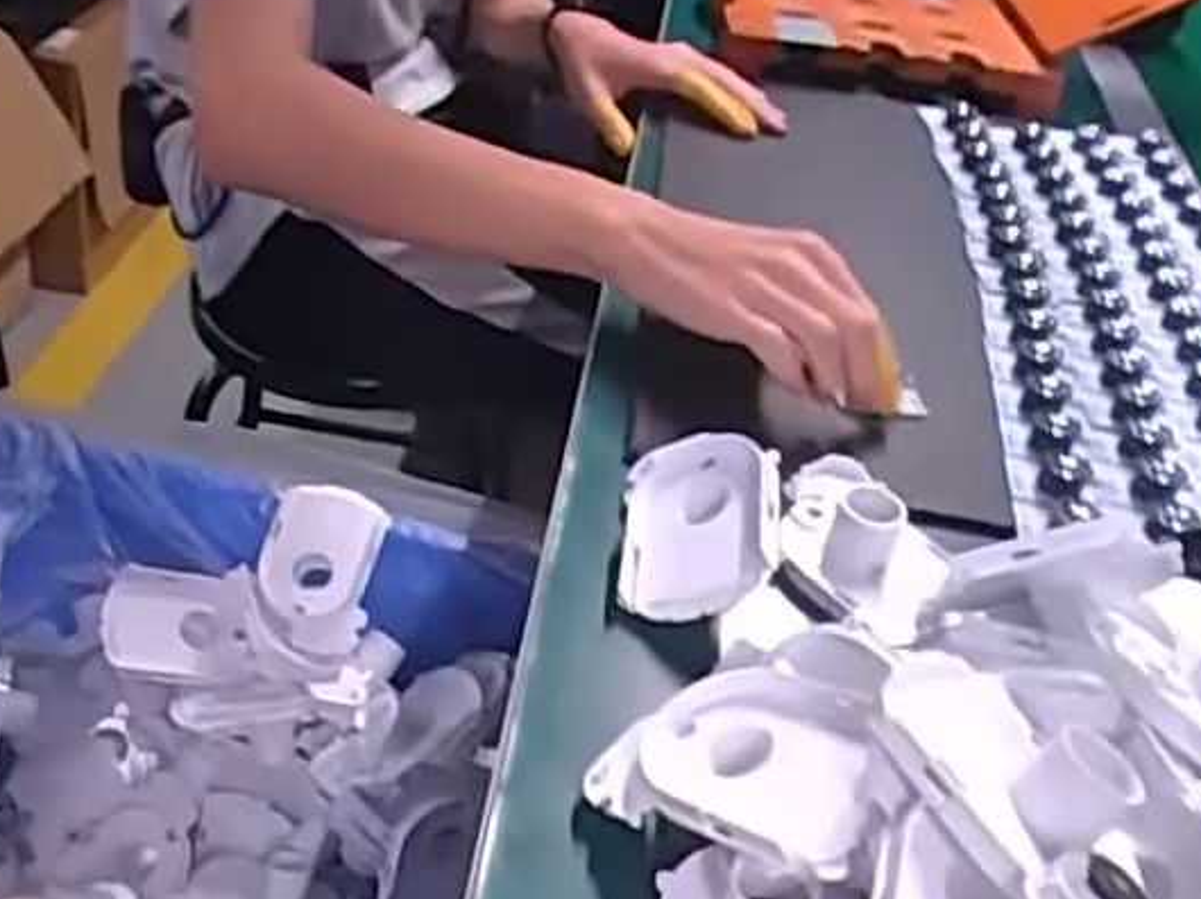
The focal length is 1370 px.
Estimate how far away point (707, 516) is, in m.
0.550
